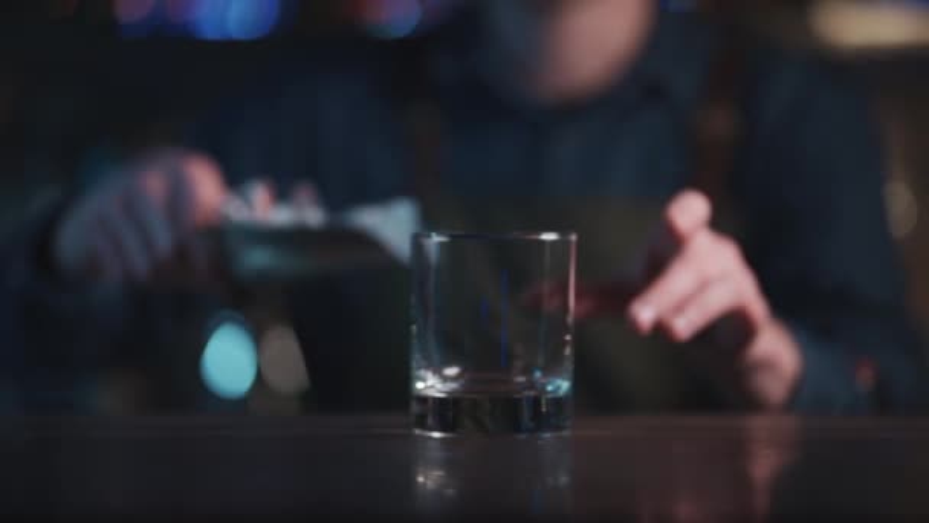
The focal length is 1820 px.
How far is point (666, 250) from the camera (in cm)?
116.0
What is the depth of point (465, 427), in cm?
89.4
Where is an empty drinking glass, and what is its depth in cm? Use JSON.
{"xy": [492, 332], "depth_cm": 90.1}
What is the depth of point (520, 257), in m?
0.899
